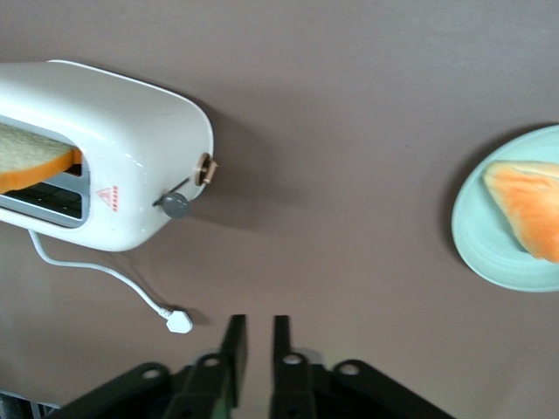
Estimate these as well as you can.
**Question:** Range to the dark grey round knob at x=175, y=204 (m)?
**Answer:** 0.295 m

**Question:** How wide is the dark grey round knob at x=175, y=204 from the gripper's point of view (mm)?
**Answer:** 25 mm

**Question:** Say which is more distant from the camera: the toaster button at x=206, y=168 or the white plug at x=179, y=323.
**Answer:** the white plug

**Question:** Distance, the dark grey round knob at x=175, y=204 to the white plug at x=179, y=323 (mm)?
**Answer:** 295 mm

